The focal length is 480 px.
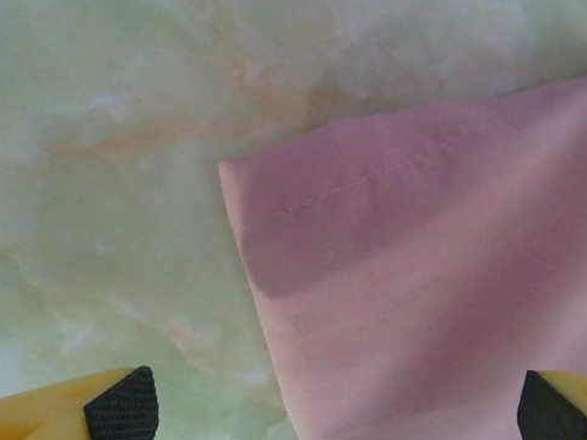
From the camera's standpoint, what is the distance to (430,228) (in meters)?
0.139

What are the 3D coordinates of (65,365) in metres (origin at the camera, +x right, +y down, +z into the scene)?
(-0.053, 0.034, 0.117)

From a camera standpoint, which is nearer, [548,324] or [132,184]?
[132,184]

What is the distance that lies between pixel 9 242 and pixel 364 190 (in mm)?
87

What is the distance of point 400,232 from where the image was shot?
0.136 m

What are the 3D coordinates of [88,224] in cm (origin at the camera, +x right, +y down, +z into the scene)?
(-4.7, 0.1, 11.6)

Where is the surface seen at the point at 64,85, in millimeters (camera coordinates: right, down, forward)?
(-51, -30, 111)

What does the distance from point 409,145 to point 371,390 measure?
72 mm

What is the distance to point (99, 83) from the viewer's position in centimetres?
11.3

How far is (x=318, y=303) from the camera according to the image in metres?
0.132

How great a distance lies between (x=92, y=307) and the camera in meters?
0.118

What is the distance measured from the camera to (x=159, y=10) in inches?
4.55

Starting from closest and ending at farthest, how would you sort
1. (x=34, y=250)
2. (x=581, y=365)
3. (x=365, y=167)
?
1. (x=34, y=250)
2. (x=365, y=167)
3. (x=581, y=365)

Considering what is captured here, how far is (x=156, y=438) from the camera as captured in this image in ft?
0.417

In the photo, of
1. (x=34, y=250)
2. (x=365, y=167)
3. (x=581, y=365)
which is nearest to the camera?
(x=34, y=250)

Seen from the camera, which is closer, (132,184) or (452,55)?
(132,184)

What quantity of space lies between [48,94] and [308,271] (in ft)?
0.245

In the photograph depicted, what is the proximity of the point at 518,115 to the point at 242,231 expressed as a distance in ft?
0.317

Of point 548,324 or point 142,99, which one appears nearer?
point 142,99

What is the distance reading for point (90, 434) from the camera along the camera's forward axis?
7.5 centimetres

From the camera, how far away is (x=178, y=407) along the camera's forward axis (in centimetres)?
12.8

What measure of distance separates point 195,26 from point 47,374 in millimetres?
90

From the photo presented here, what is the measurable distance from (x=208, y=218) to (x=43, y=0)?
0.197 feet
